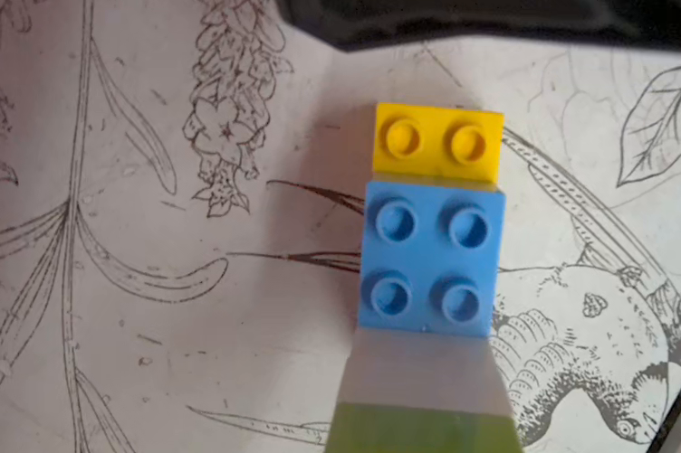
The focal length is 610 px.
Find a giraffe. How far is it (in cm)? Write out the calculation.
Position in the image: (431, 259)
Opposite edges: (364, 214), (503, 227)
Size in the image = √((503 − 364)² + (227 − 214)²) = 140 px
Physical size ≈ 3.1 cm
Depth = focal length × physical size / size in the image = 610 × 3.1 / 140 = 13.5 cm
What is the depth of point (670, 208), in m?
0.20
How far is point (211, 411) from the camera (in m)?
0.21
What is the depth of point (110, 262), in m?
0.20
